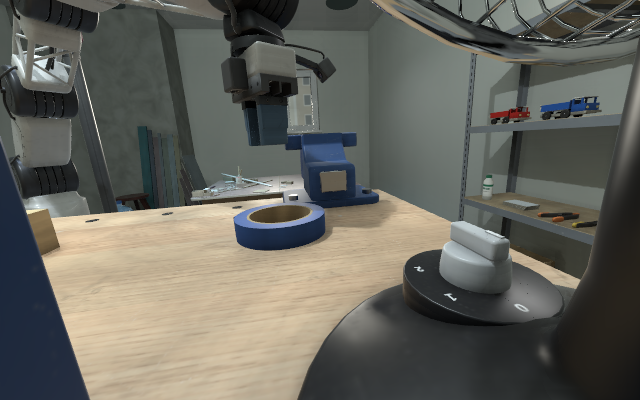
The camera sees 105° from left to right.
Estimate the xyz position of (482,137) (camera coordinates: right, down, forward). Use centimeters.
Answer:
(129.8, -49.9, 197.4)

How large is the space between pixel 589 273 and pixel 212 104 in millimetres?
4474

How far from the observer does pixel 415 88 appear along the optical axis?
2.838m

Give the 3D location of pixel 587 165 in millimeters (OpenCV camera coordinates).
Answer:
(1426, -184, 1317)

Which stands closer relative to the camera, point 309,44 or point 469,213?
point 469,213

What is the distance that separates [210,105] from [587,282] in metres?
4.480

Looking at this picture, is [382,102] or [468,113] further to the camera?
[382,102]

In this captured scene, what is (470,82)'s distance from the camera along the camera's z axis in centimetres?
153.2

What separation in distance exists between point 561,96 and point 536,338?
1960mm

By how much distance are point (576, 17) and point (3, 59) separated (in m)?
5.050

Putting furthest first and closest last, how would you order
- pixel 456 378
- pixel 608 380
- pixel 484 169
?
pixel 484 169 > pixel 456 378 > pixel 608 380

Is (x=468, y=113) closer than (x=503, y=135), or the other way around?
(x=468, y=113)

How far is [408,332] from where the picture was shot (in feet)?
0.359

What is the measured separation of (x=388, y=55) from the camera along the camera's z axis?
3.411m

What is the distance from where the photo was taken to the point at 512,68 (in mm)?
1677

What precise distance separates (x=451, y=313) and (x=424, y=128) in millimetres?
2972

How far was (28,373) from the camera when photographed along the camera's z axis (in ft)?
0.167

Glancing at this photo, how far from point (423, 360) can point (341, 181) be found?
33.0 centimetres

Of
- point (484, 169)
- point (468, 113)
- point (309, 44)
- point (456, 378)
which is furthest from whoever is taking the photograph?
point (309, 44)

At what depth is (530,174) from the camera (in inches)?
63.84

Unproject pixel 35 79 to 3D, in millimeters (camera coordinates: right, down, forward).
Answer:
(-777, -329, 675)

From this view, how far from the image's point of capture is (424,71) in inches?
104.04

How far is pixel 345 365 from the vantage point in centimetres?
10.2
